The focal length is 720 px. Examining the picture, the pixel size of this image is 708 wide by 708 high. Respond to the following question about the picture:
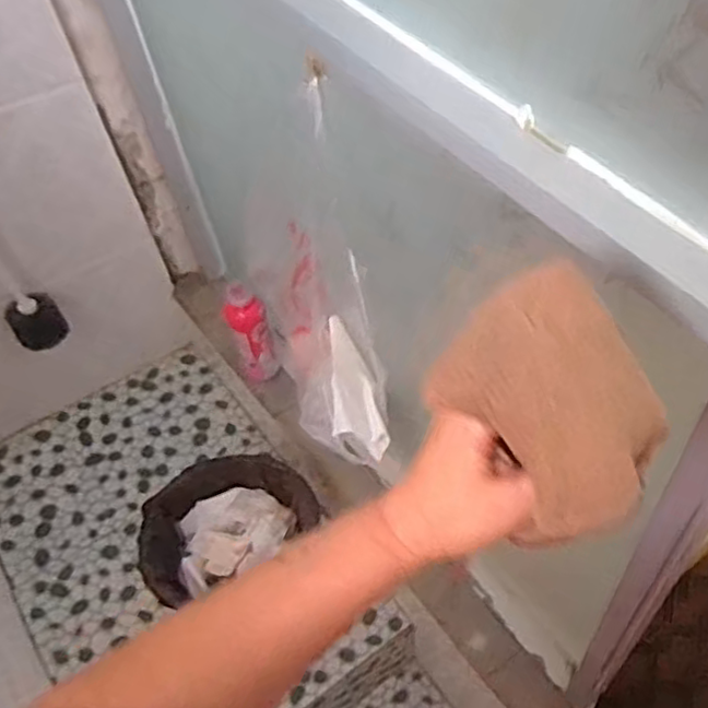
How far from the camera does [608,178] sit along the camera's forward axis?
0.423 meters

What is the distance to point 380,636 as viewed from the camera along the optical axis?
1.183 m

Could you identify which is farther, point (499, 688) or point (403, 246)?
point (499, 688)

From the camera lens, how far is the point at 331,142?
2.392ft

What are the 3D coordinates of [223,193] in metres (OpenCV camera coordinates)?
(-0.226, -0.294, 1.408)

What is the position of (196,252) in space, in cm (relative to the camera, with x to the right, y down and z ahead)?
(-29.0, -19.2, 147.9)

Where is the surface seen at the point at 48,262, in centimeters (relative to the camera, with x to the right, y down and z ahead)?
(-50.6, -15.2, 135.3)

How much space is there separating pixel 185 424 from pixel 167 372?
0.488 ft

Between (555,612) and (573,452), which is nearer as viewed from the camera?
(573,452)

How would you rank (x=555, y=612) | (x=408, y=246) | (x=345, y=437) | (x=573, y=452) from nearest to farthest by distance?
(x=573, y=452), (x=408, y=246), (x=345, y=437), (x=555, y=612)

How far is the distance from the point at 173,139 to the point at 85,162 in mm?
140

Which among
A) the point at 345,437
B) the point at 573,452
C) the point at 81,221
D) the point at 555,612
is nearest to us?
the point at 573,452

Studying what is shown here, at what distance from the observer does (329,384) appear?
87.6 centimetres

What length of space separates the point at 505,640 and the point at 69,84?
3.432ft

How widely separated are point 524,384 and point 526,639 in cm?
83.4

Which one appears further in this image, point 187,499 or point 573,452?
point 187,499

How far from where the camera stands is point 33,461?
1.492m

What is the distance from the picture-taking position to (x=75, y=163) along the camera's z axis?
4.139 feet

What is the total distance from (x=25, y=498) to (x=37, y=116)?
2.263 ft

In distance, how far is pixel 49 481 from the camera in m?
1.463

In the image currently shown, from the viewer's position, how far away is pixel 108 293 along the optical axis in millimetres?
1458

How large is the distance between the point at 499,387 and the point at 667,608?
135.3 cm

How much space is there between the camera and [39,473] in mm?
1471
